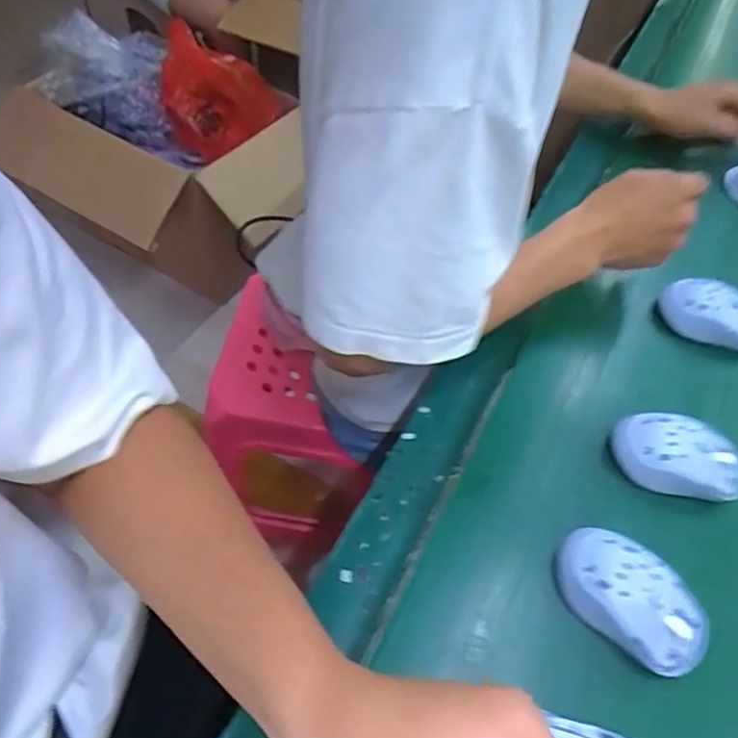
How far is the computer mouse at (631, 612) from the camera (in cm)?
39.2
